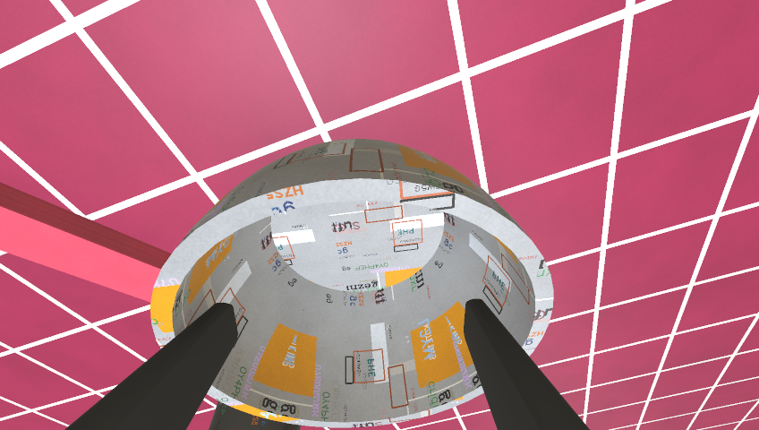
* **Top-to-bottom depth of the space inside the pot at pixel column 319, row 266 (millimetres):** 54
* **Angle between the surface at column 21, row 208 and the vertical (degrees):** 1
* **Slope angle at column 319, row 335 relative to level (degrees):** 73
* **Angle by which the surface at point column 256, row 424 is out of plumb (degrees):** 0
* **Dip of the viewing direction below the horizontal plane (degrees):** 55
